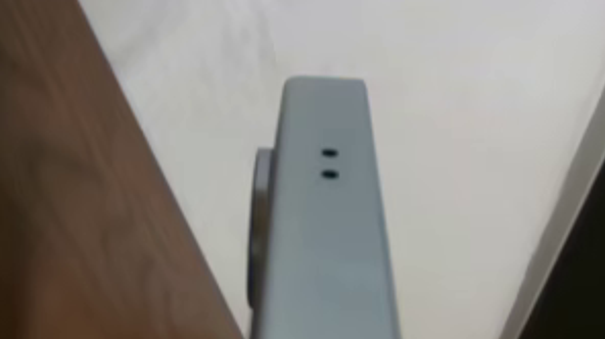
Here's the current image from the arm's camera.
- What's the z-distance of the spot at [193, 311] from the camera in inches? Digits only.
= 32.9
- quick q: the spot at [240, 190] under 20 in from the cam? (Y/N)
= N
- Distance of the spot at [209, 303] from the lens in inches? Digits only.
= 35.0
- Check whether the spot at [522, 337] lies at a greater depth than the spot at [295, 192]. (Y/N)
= Y
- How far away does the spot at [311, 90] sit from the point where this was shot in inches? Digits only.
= 4.8
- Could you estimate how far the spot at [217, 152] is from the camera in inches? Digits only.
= 24.0
